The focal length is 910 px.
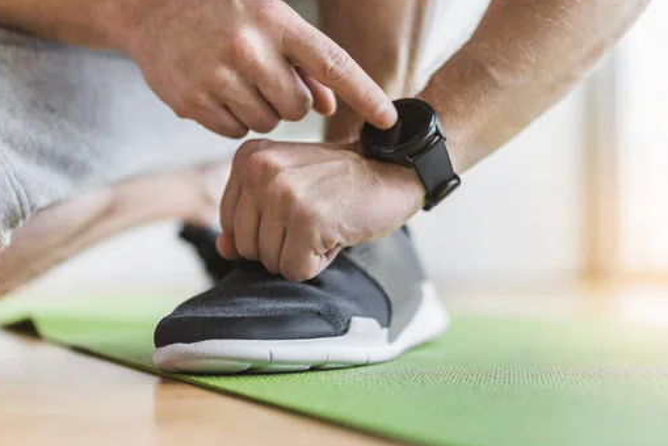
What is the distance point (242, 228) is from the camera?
77cm

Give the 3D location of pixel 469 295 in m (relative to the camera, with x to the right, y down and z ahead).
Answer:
(0.34, 0.18, 2.30)

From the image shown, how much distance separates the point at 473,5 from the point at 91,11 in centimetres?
56

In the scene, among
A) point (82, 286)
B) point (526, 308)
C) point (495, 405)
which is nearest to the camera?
point (495, 405)

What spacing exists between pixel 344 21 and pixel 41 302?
5.09ft

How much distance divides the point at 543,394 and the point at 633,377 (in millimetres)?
123

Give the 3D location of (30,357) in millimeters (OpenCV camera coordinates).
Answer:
(-323, 143, 966)

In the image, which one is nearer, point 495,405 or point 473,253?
point 495,405

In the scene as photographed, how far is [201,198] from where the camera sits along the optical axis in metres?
1.39

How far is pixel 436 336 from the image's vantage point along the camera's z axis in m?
1.04

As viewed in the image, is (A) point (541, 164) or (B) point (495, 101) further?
(A) point (541, 164)

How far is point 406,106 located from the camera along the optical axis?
774 mm

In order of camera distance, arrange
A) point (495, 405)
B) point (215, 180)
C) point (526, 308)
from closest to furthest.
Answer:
1. point (495, 405)
2. point (215, 180)
3. point (526, 308)

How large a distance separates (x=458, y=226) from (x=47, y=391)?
2.63m

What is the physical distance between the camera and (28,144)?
92cm

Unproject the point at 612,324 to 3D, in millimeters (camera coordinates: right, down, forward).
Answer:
(402, 147, 1309)

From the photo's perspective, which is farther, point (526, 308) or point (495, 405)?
point (526, 308)

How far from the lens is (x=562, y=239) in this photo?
3.25 metres

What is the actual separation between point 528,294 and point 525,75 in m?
1.59

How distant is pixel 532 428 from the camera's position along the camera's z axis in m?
0.53

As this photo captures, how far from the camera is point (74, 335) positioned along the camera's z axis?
1.15 meters

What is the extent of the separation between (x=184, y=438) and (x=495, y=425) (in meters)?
0.18

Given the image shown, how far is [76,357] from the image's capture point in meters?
0.95
